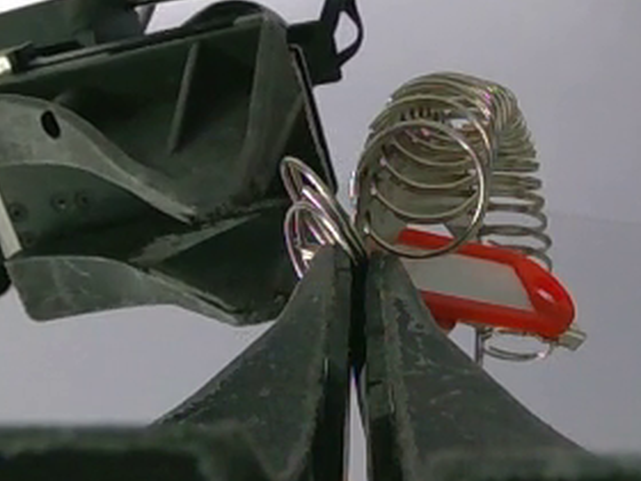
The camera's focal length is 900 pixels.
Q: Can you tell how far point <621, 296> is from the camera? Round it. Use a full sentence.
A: Along the camera's viewing axis, point <621, 296> is 96 cm out.
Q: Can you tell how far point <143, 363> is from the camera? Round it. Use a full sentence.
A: Along the camera's viewing axis, point <143, 363> is 90 cm out.
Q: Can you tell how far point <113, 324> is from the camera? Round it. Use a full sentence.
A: Along the camera's viewing axis, point <113, 324> is 92 cm out.
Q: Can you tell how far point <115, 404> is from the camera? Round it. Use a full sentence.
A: Along the camera's viewing axis, point <115, 404> is 88 cm out.
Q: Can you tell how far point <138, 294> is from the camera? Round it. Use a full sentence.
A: Along the camera's viewing axis, point <138, 294> is 25 cm out.
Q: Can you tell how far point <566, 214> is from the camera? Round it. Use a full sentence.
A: Along the camera's viewing axis, point <566, 214> is 103 cm out.
